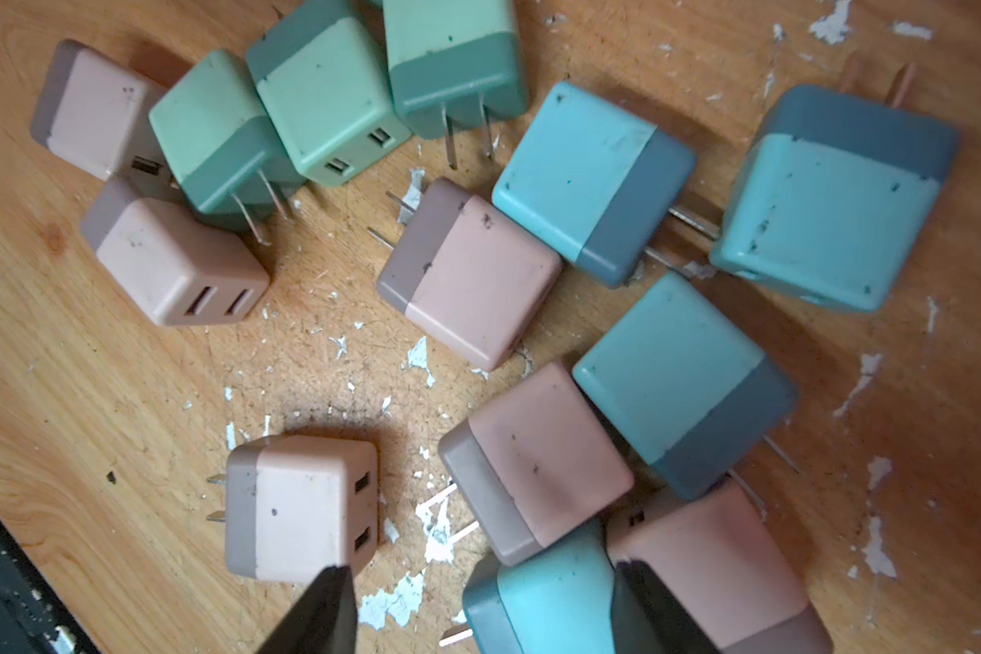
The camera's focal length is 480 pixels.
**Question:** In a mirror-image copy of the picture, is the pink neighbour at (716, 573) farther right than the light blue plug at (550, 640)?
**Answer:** No

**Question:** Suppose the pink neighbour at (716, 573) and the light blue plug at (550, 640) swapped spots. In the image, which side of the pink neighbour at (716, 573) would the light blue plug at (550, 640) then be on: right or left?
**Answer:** Right

